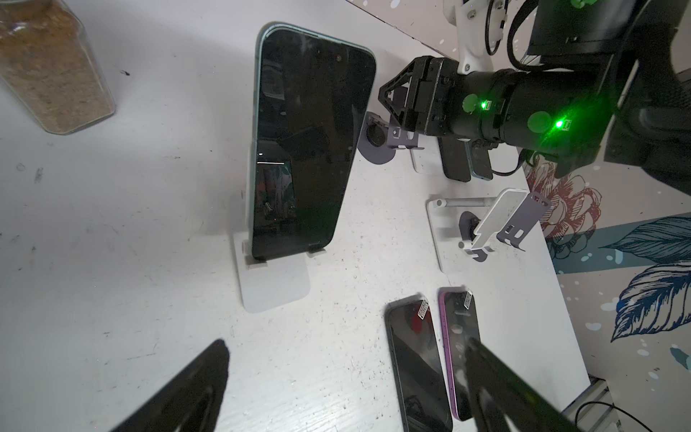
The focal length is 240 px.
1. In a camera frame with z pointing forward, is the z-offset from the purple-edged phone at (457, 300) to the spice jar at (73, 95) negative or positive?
Negative.
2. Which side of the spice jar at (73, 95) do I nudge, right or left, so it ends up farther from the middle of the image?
Right.
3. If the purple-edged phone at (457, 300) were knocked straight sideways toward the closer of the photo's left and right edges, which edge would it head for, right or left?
Right.
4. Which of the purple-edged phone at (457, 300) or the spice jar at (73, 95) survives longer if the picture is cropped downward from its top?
The purple-edged phone.
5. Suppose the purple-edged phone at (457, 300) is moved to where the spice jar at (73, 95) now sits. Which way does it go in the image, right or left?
Left.
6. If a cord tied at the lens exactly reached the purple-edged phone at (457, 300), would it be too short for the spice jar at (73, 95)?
No.
